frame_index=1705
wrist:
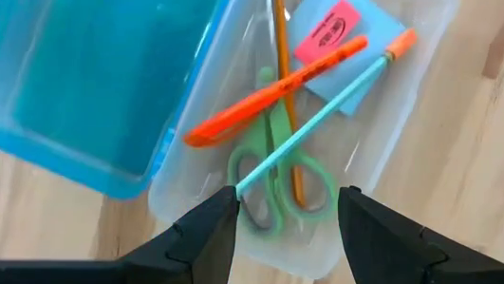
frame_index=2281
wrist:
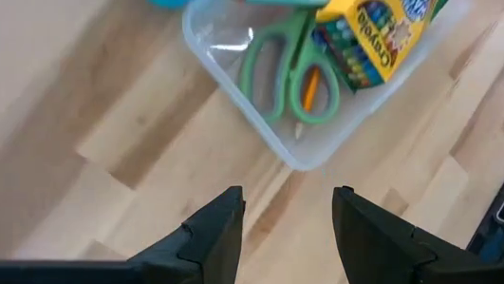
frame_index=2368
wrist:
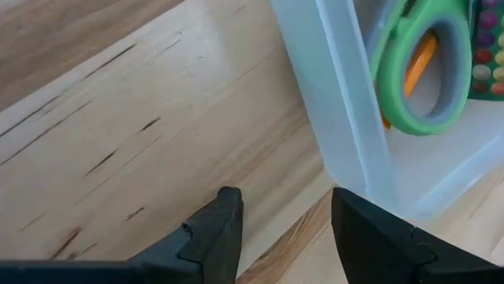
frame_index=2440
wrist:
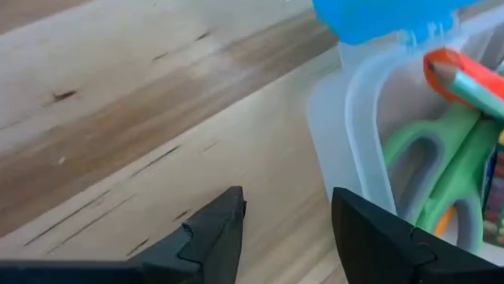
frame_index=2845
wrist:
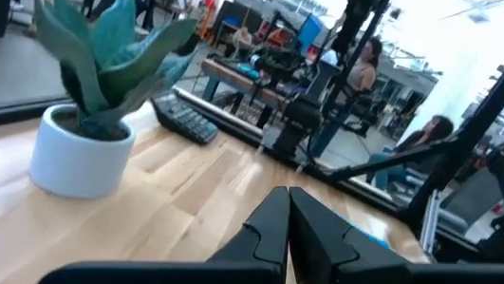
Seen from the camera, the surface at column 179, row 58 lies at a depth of 0.372 m.
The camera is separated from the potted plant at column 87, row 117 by 0.330 m.
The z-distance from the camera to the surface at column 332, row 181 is 0.754 m.
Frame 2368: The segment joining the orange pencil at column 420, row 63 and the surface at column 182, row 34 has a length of 0.093 m.
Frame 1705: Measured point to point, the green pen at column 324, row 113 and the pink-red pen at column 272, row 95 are 0.038 m apart.
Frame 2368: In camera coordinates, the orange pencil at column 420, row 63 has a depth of 0.122 m.
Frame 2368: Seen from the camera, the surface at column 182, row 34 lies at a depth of 0.093 m.
